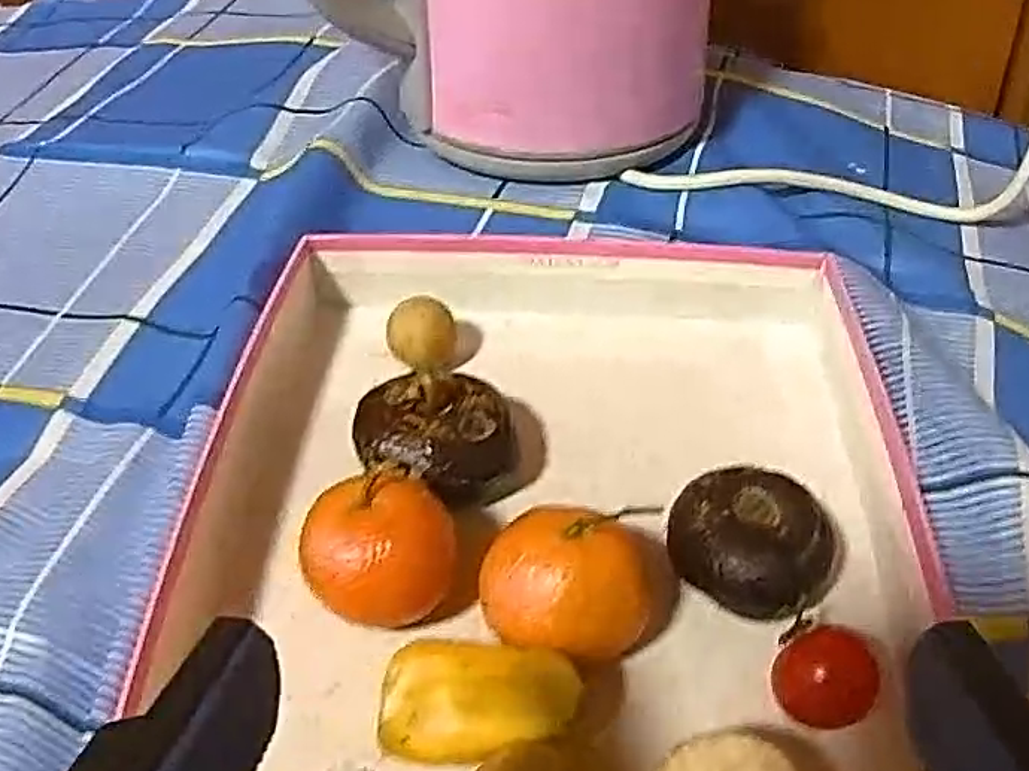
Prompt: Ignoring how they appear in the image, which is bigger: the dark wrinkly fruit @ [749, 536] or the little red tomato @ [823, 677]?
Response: The dark wrinkly fruit

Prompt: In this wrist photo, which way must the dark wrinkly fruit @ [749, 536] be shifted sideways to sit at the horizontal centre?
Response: Left

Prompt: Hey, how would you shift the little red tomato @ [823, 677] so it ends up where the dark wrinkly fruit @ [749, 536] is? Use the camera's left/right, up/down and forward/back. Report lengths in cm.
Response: Left: 1.4cm; up: 2.9cm; forward: 2.7cm

